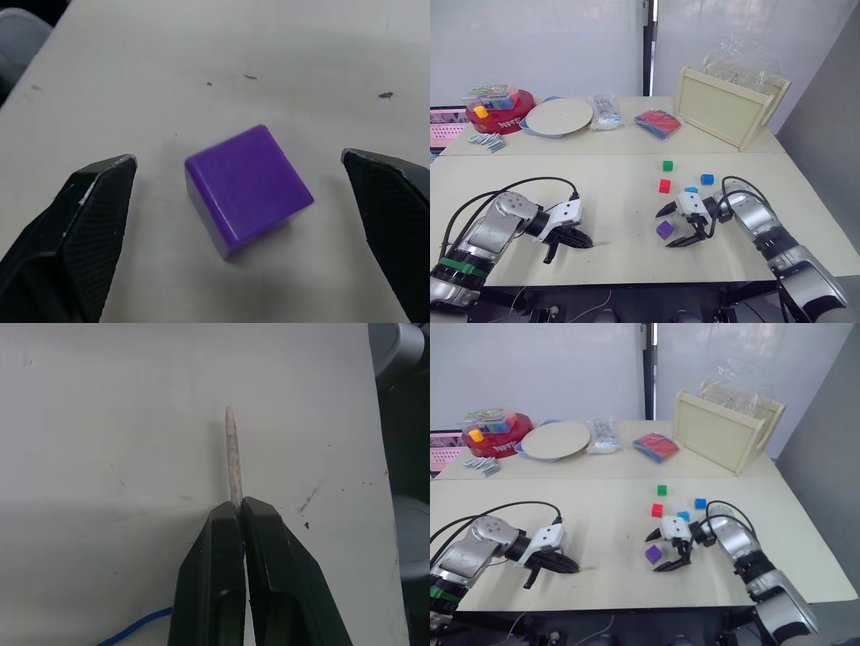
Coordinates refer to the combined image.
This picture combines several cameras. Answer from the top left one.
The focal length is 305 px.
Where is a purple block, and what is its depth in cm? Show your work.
Location: (247, 189)
Edge pixels: (215, 145), (269, 230)
Span in the image = √((269 - 215)² + (230 - 145)²) = 101 px
Actual span ≈ 2.8 cm
Distance = focal length × actual span / span in the image = 305 × 2.8 / 101 = 8.5 cm
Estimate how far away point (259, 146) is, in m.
0.09
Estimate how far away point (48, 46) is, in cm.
14.7
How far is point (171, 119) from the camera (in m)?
0.13
